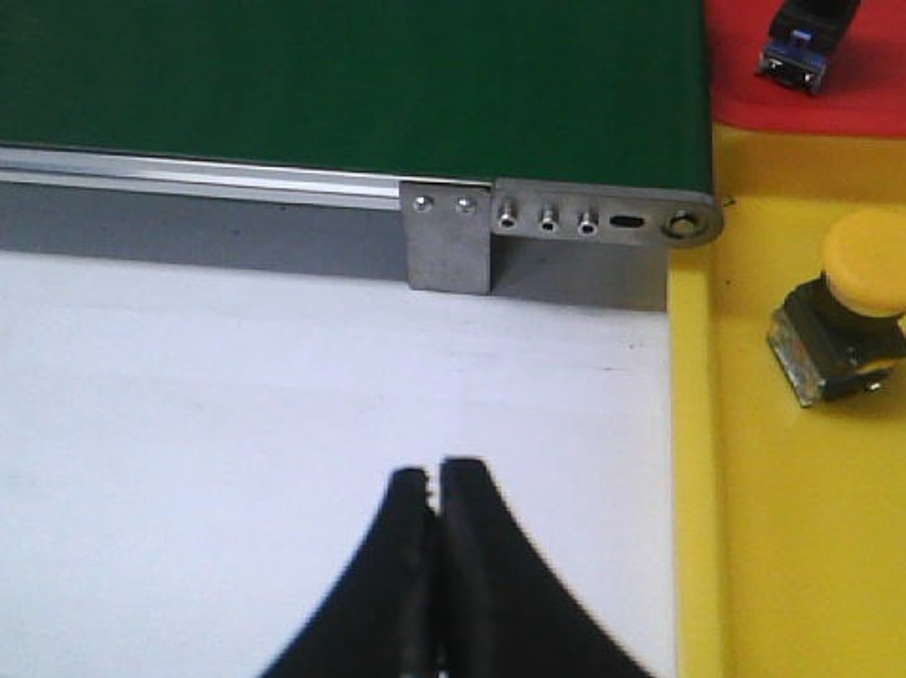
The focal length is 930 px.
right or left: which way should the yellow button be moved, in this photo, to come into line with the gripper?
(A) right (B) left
(B) left
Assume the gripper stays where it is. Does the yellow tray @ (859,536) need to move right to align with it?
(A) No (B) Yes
(A) No
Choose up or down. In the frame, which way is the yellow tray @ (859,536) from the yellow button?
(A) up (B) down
(B) down
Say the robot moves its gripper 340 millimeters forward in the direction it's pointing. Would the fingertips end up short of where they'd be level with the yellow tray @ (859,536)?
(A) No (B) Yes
(A) No
